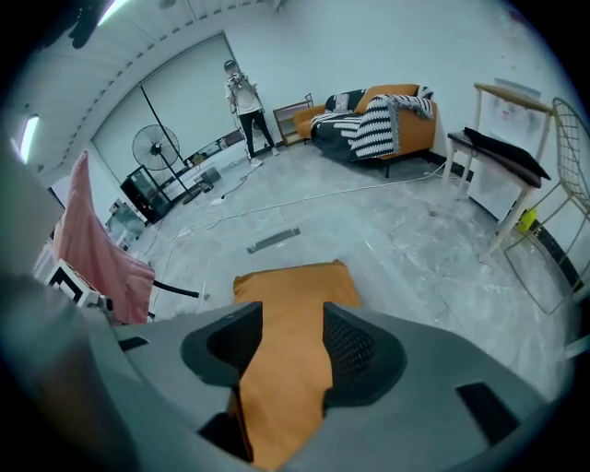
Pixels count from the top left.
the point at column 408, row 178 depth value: 80.2 cm.
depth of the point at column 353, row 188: 89.7 cm.
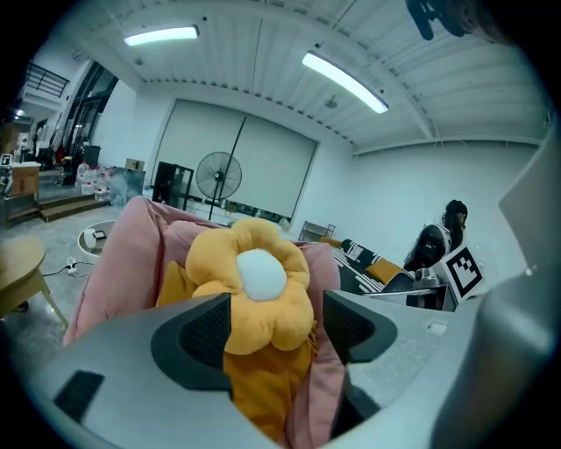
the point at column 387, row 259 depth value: 180.4 cm.
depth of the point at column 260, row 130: 263.0 cm.
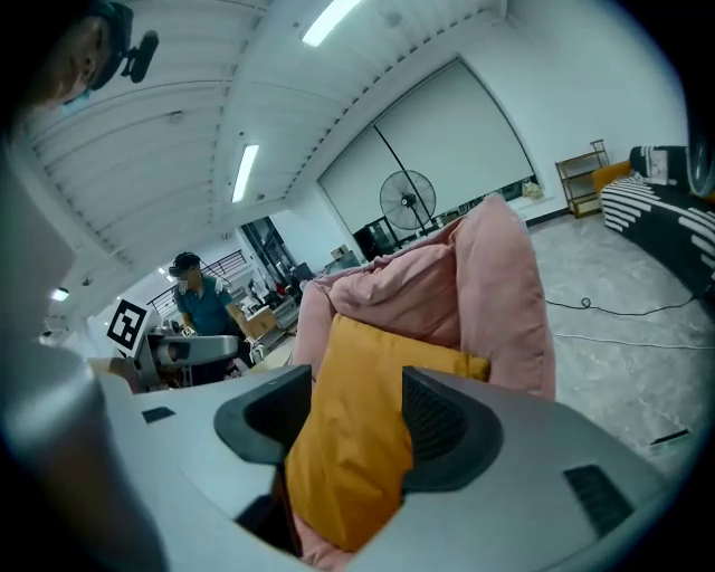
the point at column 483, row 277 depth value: 19.8 cm.
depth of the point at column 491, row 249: 19.5 cm.
